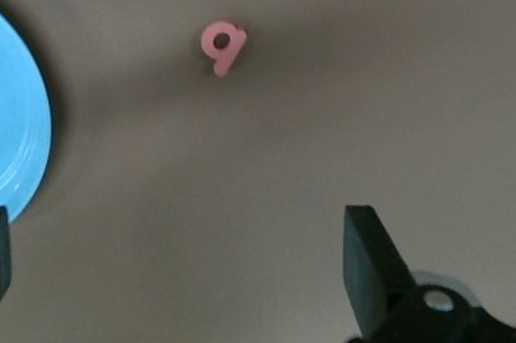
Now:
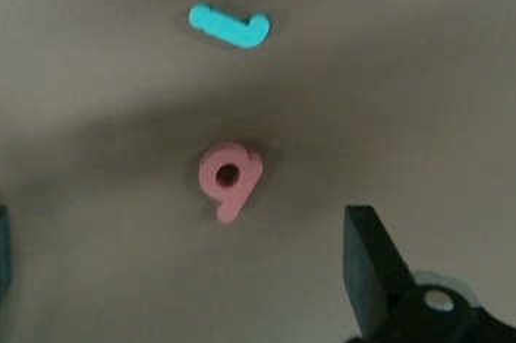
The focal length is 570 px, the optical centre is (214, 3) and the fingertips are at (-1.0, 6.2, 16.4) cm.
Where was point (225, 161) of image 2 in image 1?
[220, 30]
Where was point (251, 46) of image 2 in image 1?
out of view
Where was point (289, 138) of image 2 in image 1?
[266, 18]
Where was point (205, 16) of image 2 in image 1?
out of view
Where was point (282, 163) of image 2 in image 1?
[261, 35]
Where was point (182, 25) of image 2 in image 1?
out of view
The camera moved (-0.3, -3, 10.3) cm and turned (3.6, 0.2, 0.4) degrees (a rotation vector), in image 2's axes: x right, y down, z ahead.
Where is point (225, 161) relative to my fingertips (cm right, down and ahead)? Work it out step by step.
Same point in image 1: (220, 30)
Lens distortion: small
Corrected for the turn = (220, 30) rotated by (-3.6, -0.2, -0.4) degrees = (218, 66)
Shift in y = 66 - 161 = -95 px
Pixels from centre = 66 - 3 = 63 px
Depth = (focal length * move down - pixels from centre * move ahead) / shift = (570 * (-3) - 63 * 10.3) / (-95) = (-1710 - 648.9) / (-95) = -2358.9 / (-95) = 24.8 cm
Right of the camera = (x - centre x) * depth / focal length = (225 - 214) * 24.8 / 570 = 0.5 cm
Down from the camera = (y - centre y) * depth / focal length = (161 - 3) * 24.8 / 570 = 6.9 cm
Offset = (right, down, depth) - fingertips = (0.5, 6.9, 24.8) - (-1.0, 6.2, 16.4) = (1.5, 0.7, 8.4) cm
Between the fingers? no
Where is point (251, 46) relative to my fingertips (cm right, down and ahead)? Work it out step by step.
Same point in image 1: out of view, so can't triangulate
Depth ≈ 23.7 cm
Right of the camera = (x - centre x) * depth / focal length = (251 - 214) * 23.7 / 570 = 1.5 cm
Down from the camera = (y - centre y) * depth / focal length = (46 - 3) * 23.7 / 570 = 1.8 cm
Offset = (right, down, depth) - fingertips = (1.5, 1.8, 23.7) - (-1.0, 6.2, 16.4) = (2.5, -4.4, 7.3) cm
Between the fingers? no
